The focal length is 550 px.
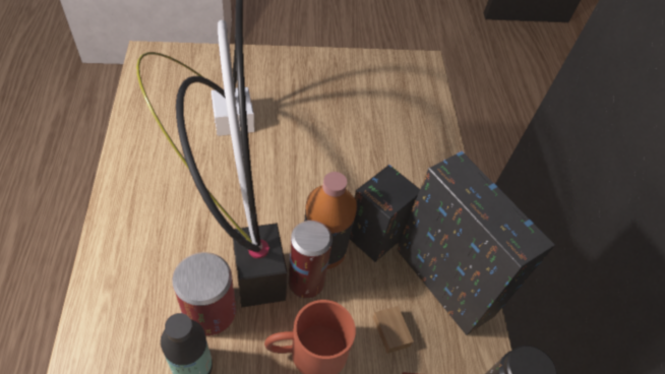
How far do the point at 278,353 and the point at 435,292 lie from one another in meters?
0.25

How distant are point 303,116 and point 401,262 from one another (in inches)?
13.08

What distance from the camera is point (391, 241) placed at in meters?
0.83

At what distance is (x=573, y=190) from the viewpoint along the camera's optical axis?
115.3 centimetres

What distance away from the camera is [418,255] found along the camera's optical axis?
806mm

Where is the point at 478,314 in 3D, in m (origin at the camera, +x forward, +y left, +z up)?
(0.734, -0.192, -0.169)

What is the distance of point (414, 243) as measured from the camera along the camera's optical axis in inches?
31.53

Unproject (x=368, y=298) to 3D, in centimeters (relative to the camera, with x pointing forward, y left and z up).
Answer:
(80.4, -5.2, -16.3)

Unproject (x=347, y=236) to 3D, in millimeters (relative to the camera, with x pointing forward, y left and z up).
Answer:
(771, -20, -69)

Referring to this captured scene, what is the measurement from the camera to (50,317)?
5.198 feet

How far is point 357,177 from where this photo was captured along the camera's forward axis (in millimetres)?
935

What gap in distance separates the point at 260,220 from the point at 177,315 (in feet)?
0.91

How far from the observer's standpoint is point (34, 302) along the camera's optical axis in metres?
1.61

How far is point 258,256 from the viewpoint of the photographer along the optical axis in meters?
0.72

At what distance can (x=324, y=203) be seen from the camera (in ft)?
2.35

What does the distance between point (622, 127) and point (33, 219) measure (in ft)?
5.57
